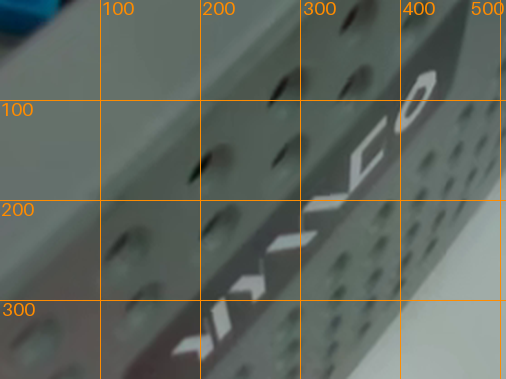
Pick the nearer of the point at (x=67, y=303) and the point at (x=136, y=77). The point at (x=136, y=77).
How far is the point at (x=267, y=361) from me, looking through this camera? 0.145 meters.
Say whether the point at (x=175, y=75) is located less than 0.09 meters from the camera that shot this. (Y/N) Y.
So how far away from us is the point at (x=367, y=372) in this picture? 0.220 meters.
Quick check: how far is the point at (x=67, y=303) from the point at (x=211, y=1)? 0.030 meters.
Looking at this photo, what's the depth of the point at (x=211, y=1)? 0.068 meters.
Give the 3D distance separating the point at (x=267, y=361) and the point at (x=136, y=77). 0.086 meters.
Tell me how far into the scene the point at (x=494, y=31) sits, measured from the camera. 0.143 meters.
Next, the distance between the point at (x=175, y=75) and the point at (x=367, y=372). 0.163 meters.
